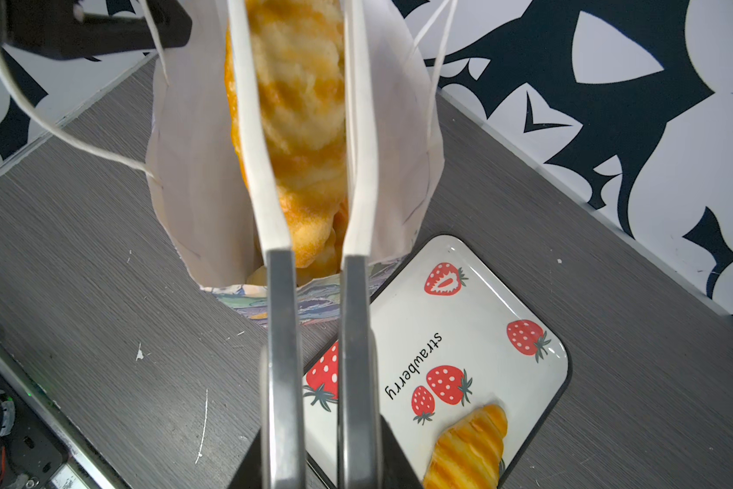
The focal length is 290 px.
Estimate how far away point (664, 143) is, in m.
0.372
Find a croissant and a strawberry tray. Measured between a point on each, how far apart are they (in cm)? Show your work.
Croissant: pixel (464, 469), depth ~ 33.6 cm
Strawberry tray: pixel (467, 351), depth ~ 41.2 cm
Offset in the image plane ~ 11.2 cm
Depth offset = 41.2 - 33.6 = 7.6 cm
Total distance = sqrt(offset in the image plane**2 + depth offset**2) = sqrt(11.2**2 + 7.6**2) = 13.5 cm
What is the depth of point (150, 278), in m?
0.402
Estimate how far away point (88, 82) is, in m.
0.461
